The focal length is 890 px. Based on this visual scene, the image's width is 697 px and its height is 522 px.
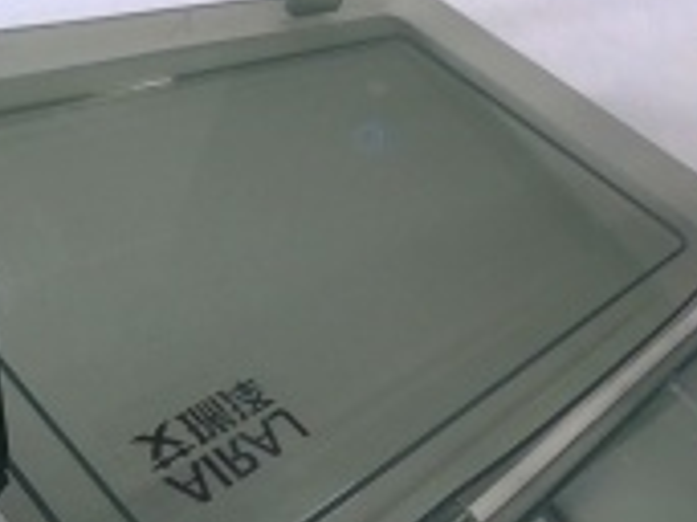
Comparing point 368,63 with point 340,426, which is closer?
point 340,426

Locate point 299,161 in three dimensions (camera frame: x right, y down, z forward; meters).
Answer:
(-0.012, -0.025, 0.222)

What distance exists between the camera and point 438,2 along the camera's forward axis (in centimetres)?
30.9

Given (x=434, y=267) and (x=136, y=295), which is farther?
(x=434, y=267)

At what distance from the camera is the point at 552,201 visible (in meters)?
0.258

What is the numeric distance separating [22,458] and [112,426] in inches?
0.68

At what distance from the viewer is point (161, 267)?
0.589ft

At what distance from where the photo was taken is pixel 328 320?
191 mm

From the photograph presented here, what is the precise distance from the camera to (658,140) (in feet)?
1.061

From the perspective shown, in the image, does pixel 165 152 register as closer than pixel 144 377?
No

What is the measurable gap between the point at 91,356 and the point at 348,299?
6.2cm

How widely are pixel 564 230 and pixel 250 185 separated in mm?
94

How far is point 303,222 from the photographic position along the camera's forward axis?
0.209 meters

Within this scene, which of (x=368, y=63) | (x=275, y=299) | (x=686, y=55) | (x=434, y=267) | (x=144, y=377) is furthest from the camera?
(x=686, y=55)

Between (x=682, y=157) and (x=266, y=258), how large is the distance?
0.192 metres

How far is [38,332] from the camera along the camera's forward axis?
15.6 centimetres

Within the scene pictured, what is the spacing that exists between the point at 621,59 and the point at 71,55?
228mm

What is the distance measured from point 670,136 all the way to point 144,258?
223 mm

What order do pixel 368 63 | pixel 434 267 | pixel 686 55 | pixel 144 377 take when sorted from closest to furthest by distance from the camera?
pixel 144 377
pixel 434 267
pixel 368 63
pixel 686 55

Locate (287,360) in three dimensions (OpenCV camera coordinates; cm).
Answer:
(-1.2, 2.0, 17.8)

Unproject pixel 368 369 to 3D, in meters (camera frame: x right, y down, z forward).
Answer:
(0.004, 0.023, 0.185)

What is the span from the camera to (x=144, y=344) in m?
0.165

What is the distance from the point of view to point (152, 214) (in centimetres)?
18.8
